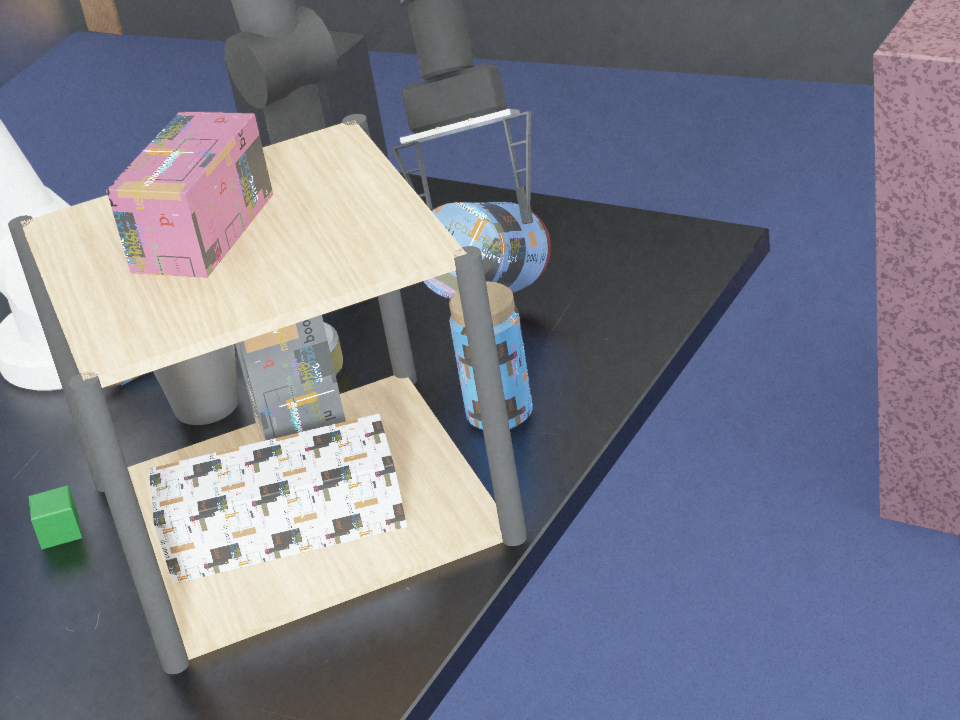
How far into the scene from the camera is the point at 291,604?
1.420 metres

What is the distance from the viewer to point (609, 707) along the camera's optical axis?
2.582 metres

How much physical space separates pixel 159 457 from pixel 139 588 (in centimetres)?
28.6

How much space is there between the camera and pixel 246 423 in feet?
5.424

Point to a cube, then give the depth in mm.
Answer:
(55, 517), 1525 mm

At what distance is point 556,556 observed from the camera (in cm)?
287.1

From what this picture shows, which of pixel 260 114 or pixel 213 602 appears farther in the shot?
pixel 260 114

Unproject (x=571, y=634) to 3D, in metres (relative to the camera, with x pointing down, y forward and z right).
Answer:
(0.421, 2.718, 0.140)

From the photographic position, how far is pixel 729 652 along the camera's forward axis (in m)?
2.640

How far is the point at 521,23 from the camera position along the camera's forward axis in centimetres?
434.9

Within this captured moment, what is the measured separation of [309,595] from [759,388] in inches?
73.15

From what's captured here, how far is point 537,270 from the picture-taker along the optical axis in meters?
1.708

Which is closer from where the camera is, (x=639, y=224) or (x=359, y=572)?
(x=359, y=572)

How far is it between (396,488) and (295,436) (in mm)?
103

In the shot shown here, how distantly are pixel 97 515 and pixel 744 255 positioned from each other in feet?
2.233

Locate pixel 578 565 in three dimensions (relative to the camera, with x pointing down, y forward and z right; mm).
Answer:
(330, 2845, 158)

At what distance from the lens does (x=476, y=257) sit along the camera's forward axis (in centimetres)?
130.4

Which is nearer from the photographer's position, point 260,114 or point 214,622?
point 214,622
